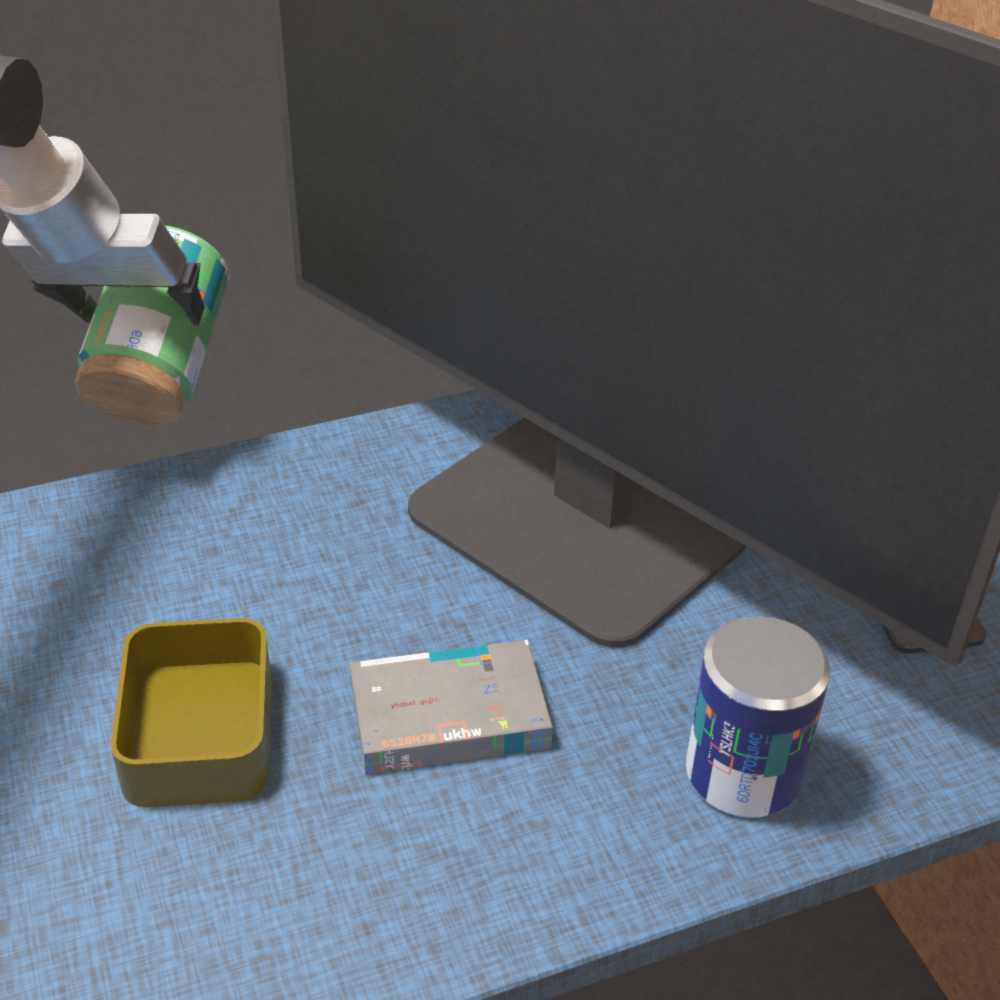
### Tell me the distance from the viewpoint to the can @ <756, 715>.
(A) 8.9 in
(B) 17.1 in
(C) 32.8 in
C

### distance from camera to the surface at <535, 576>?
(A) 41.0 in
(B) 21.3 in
A

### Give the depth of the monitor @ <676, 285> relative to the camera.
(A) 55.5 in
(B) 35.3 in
B

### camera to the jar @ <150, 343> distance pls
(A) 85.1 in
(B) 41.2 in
B

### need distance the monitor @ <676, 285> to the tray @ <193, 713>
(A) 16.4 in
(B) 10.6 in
A

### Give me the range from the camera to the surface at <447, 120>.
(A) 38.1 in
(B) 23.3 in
A

